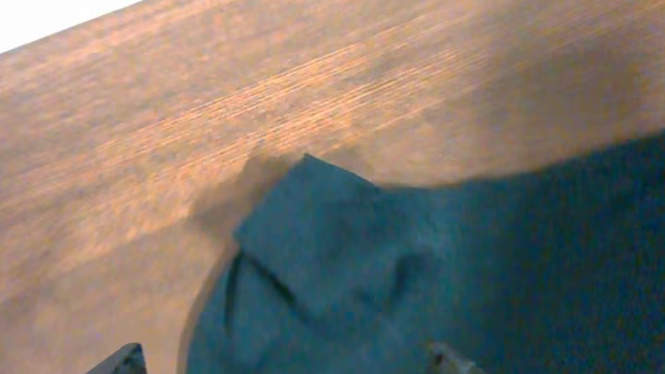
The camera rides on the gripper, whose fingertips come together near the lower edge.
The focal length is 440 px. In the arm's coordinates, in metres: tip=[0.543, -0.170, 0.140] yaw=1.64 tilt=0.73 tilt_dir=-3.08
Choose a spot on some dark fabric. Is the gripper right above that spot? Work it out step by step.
Dark fabric: pixel (548, 268)
Going straight down, the gripper lands at: (285, 346)
Gap right in the image ≈ 0.148 m
Gap up in the image ≈ 0.043 m
Image right, in the arm's axes = (cos(yaw), sin(yaw)) = (cos(1.64), sin(1.64)) = (-0.069, 0.998)
Image up, in the arm's axes = (-sin(yaw), cos(yaw)) = (-0.998, -0.069)
Move = gap right * image right + gap up * image up = 0.148 * (-0.069, 0.998) + 0.043 * (-0.998, -0.069) = (-0.053, 0.145) m
Goal = tip + move = (0.543, -0.170) + (-0.053, 0.145) = (0.490, -0.025) m
Length of the move = sqrt((-0.053)^2 + 0.145^2) = 0.154 m
Lined up (within 0.02 m)? 0.154 >= 0.02, so no
